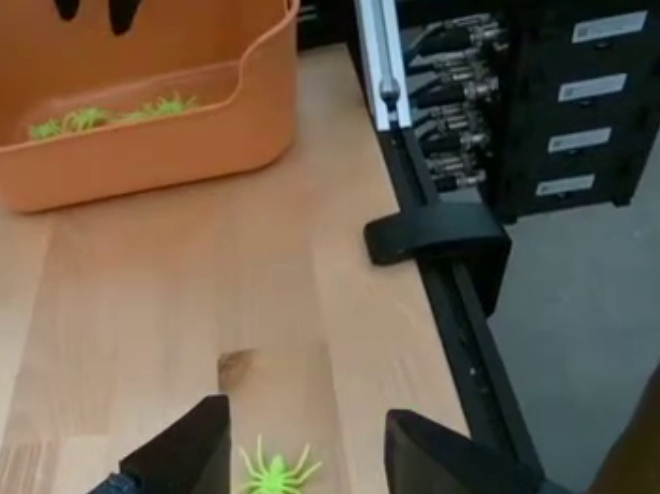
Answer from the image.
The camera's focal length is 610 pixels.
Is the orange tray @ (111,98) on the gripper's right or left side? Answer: left
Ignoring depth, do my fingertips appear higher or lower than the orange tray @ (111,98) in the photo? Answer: lower
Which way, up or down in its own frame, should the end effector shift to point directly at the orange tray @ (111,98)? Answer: up
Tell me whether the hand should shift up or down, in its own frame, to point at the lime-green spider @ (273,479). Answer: down
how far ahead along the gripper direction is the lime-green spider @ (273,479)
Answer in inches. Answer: around 3.5 inches
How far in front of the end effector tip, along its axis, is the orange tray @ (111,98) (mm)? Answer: around 346 millimeters
